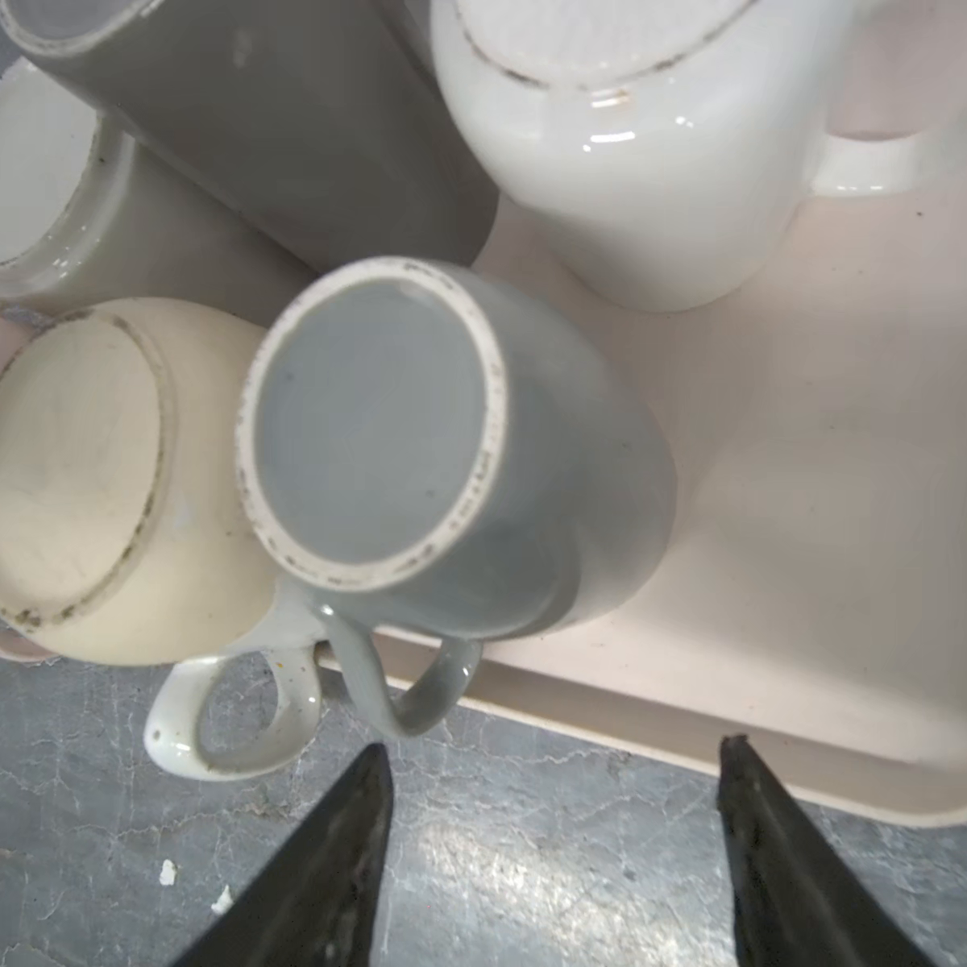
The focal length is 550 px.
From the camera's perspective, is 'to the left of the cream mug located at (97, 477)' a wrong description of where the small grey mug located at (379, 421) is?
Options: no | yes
yes
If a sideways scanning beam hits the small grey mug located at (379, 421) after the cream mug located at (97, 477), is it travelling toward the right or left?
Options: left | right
right
